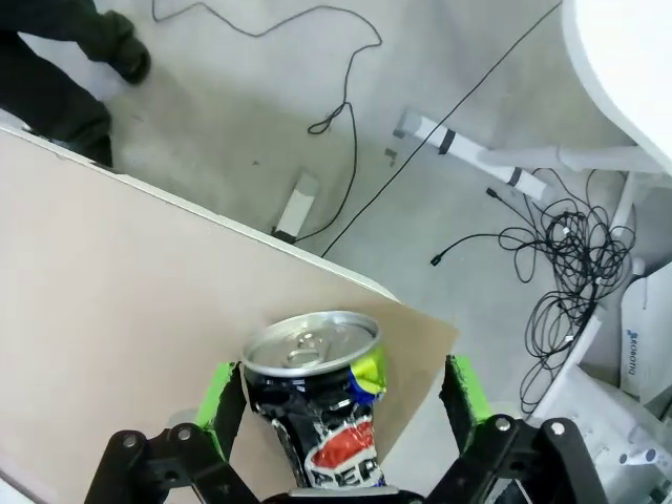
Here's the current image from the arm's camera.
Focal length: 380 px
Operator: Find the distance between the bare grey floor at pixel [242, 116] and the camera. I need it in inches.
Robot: 38.2 inches
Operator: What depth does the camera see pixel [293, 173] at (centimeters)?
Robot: 100.8 centimeters
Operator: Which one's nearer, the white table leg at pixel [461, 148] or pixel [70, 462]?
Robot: pixel [70, 462]
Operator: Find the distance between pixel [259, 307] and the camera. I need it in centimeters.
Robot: 16.2 centimeters
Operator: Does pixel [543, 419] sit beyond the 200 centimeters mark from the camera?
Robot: nope
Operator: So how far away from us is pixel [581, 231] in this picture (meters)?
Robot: 1.049 meters
